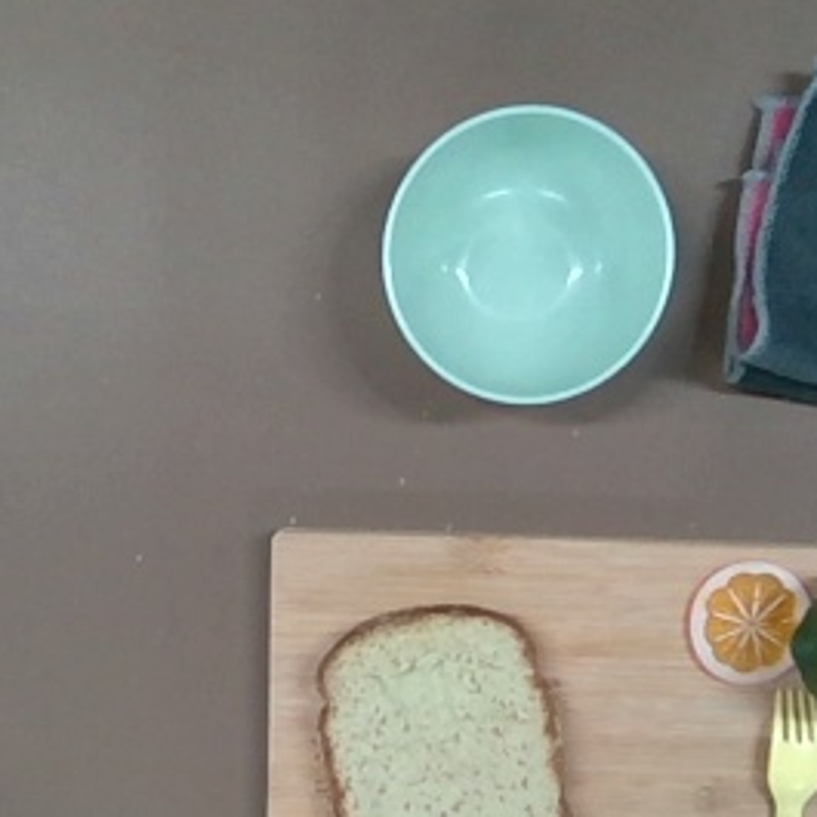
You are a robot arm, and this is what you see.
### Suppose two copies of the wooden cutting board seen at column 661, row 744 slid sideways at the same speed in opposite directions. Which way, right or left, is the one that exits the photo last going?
left

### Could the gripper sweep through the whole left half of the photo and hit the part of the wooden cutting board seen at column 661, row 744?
no

